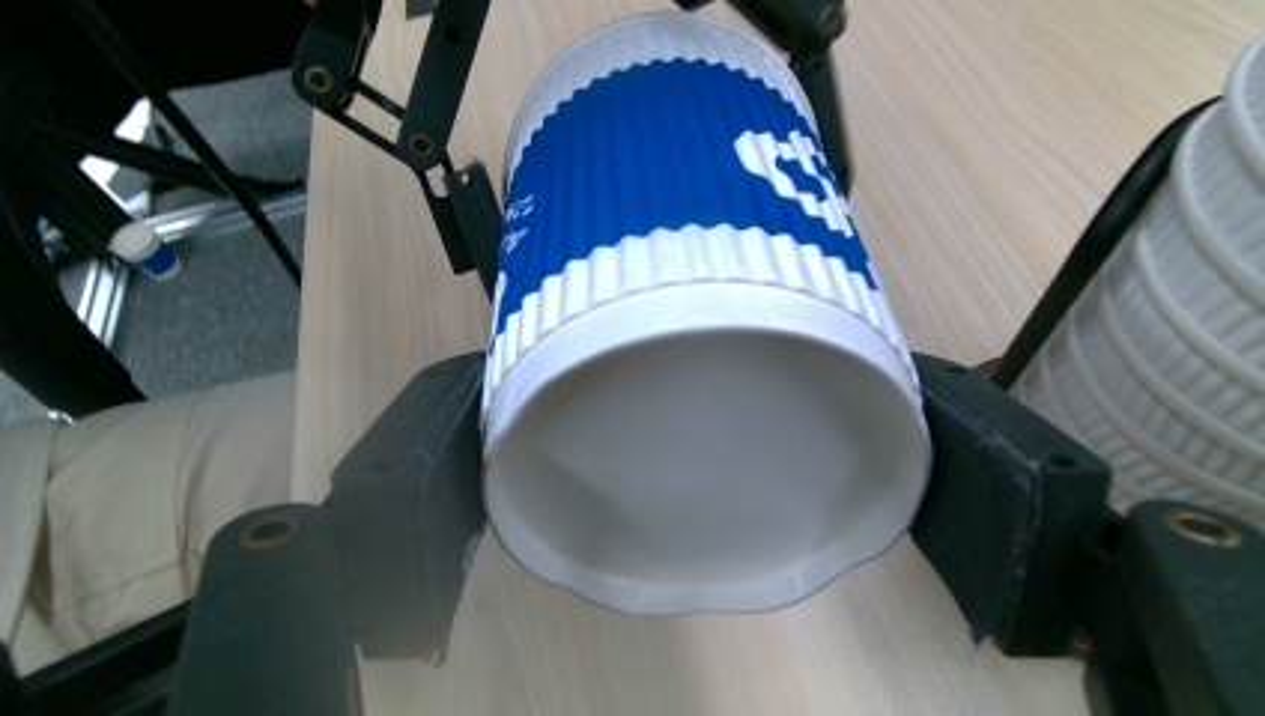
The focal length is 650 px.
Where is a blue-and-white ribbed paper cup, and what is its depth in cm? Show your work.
Position in the image: (708, 448)
Endpoints: (496, 313), (890, 313)
Span in pixels = 890 - 496 = 394 px
True span ≈ 4.8 cm
Distance from the camera = focal length * true span / span in pixels = 650 * 4.8 / 394 = 7.9 cm
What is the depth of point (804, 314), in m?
0.068
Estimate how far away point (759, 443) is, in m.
0.078
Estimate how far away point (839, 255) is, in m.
0.079
